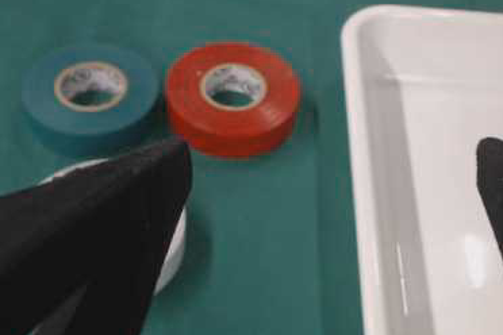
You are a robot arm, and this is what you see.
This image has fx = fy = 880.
How wide is the teal tape where the fingers would close on it in meters? Number only.
Answer: 0.067
